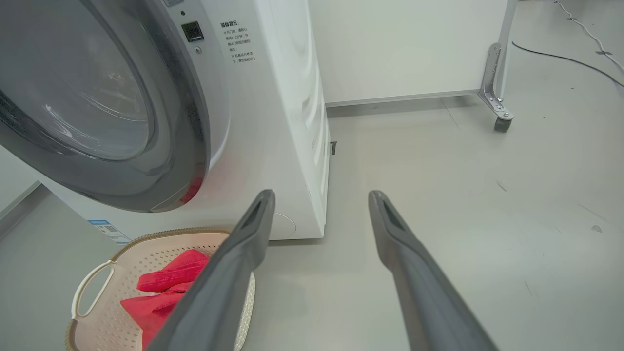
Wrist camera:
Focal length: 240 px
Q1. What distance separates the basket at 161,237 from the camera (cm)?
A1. About 49.1 cm.

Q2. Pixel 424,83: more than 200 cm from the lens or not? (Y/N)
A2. N.

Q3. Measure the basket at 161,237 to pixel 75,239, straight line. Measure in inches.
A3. About 20.9 in.

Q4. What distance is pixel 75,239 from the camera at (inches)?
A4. About 29.4 in.

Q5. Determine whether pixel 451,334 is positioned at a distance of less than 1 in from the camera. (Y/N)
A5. N.

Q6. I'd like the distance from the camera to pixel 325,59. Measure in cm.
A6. About 84.4 cm.

